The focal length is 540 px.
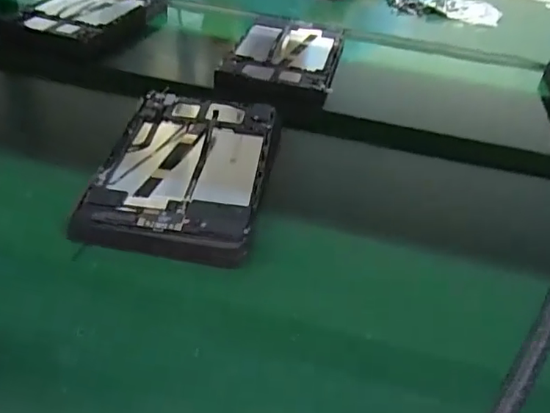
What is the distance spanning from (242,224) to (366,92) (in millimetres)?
541

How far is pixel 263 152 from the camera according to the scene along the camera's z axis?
55.8 centimetres

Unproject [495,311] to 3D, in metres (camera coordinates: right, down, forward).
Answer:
(0.206, 0.099, 0.504)

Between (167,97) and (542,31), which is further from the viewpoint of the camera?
(542,31)

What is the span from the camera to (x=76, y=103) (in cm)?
67.2

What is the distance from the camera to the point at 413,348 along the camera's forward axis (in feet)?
1.359

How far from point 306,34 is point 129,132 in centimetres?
40.3

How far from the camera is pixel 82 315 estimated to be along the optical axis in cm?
40.0

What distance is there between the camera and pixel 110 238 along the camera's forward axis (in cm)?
44.6

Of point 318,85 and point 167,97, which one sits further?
point 318,85

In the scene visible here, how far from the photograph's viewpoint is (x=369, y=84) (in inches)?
36.11

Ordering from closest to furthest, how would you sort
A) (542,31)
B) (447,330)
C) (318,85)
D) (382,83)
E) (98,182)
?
(447,330) < (98,182) < (318,85) < (382,83) < (542,31)

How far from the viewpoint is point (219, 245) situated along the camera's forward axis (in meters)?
0.447

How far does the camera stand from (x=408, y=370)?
39.0 centimetres

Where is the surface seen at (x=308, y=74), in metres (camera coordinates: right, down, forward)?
(0.046, -0.179, 0.732)

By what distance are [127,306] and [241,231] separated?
0.362 feet

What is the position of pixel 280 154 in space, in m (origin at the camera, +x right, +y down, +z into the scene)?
(0.006, -0.062, 0.647)

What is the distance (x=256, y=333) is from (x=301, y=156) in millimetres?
287

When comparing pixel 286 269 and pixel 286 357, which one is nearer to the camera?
pixel 286 357

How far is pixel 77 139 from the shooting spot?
66.5cm

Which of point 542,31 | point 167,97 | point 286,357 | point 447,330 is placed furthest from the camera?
point 542,31

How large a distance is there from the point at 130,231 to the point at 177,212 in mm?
43

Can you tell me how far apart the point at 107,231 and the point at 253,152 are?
0.175 meters
